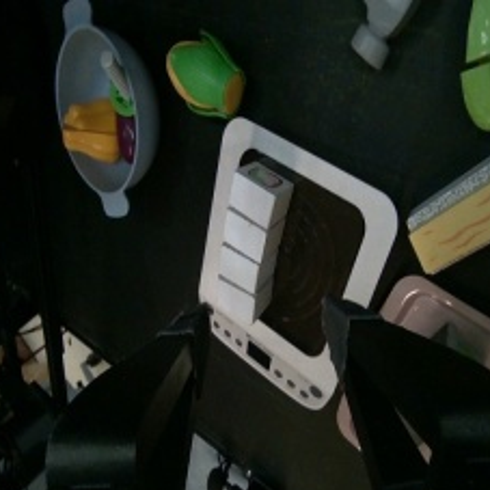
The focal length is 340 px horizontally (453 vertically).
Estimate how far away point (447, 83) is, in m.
0.23
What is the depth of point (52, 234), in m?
0.54
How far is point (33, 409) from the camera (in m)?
0.66
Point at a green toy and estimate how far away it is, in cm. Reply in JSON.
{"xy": [203, 74], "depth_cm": 27.7}
